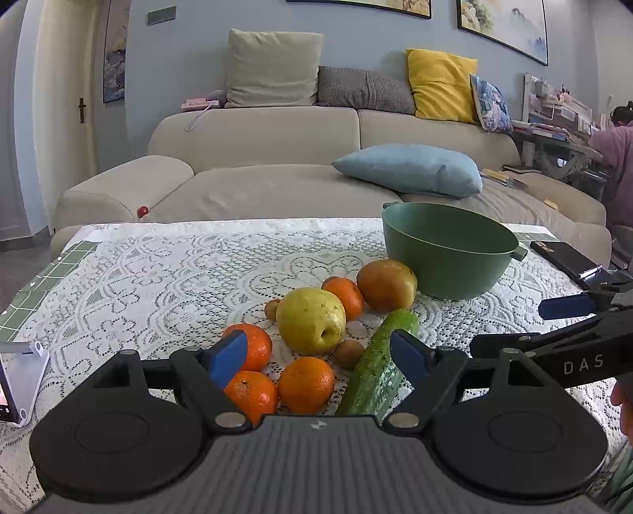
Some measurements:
Prompt: hey which is further back, the surface at (401, 136) or the surface at (302, 236)
Response: the surface at (401, 136)

Prompt: Determine the distance from the surface at (302, 236) to the surface at (429, 41). [centimeters]
Response: 152 centimeters

Prompt: Depth reading at the surface at (333, 355) in centimeters?
Response: 27 centimeters

Prompt: How distant is the surface at (401, 136) from the surface at (441, 271) in centimeters?
Response: 117 centimeters

Prompt: If I'm looking through this camera, how far away is the surface at (429, 41) in centimeters?
Response: 121 centimeters

Prompt: Calculate the distance from the surface at (438, 39) to the surface at (412, 121). [centimeters]
Response: 62 centimeters

Prompt: The surface at (438, 39) farther than the surface at (441, 271) by in centimeters?
Response: 88 centimeters

Prompt: Estimate depth: the surface at (412, 121). [centimeters]
Response: 127 centimeters

